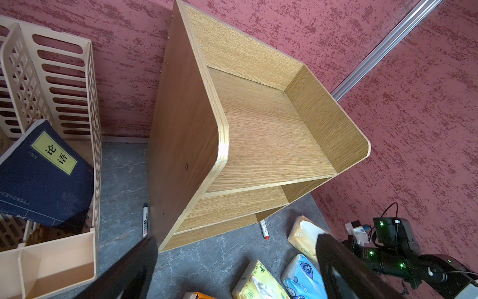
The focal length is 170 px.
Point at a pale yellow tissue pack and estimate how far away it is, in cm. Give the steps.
Location: (304, 234)
Endpoints: (299, 250), (316, 225)
Span in the image = sqrt((316 - 299)^2 + (250 - 225)^2) = 30 px
Physical span ≈ 10.3 cm
Depth = focal length * physical span / span in the image = 170 * 10.3 / 30 = 58.4 cm
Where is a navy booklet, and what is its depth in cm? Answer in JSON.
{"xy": [47, 178], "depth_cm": 29.1}
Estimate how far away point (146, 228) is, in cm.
40.6
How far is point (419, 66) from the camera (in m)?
0.557
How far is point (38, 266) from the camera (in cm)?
29.6
